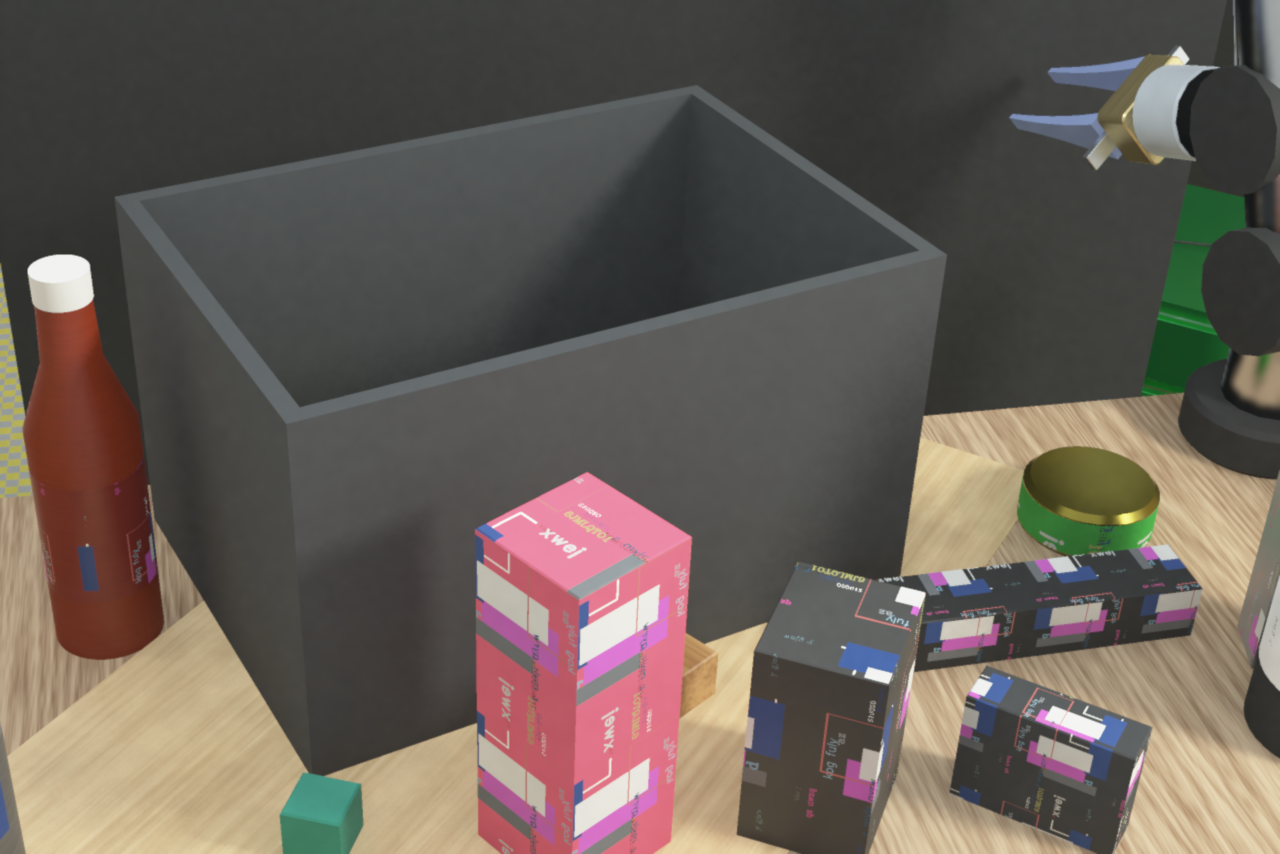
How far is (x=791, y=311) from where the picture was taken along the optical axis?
3.219ft

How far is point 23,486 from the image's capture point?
2431 millimetres

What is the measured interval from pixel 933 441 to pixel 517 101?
0.41m

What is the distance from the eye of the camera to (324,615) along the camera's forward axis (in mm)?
921

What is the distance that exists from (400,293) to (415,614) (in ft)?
0.90

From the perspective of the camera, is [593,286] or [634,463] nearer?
[634,463]

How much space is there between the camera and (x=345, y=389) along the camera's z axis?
1.17 meters

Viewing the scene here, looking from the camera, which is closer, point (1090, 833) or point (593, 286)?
point (1090, 833)

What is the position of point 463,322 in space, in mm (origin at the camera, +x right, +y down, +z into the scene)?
(-112, -66, 1191)

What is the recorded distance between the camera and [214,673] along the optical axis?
1039mm

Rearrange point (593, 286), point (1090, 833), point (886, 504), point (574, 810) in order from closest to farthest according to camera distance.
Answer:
1. point (574, 810)
2. point (1090, 833)
3. point (886, 504)
4. point (593, 286)

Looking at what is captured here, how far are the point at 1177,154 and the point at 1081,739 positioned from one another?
0.52 m

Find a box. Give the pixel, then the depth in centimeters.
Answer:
[828,711], 88.7 centimeters

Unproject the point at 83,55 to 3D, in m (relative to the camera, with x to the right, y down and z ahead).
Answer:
(-0.389, -0.260, 1.309)

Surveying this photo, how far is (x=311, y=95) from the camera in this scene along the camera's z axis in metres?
1.36

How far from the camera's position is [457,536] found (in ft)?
3.08

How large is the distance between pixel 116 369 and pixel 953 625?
71.9 centimetres

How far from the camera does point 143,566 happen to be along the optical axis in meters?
1.03
